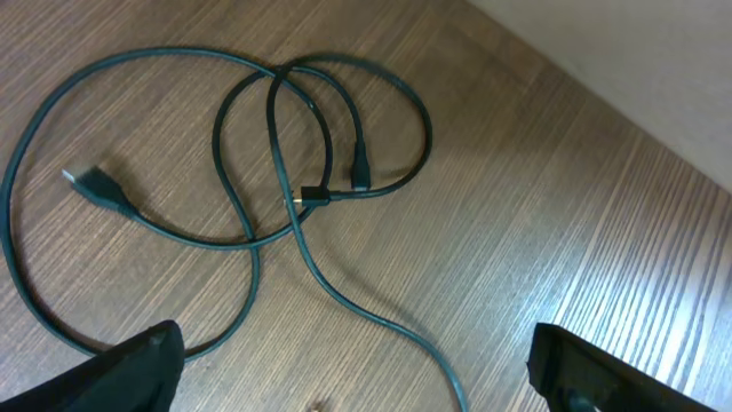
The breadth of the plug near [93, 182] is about 2.2cm.
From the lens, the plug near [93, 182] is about 26.6cm away.
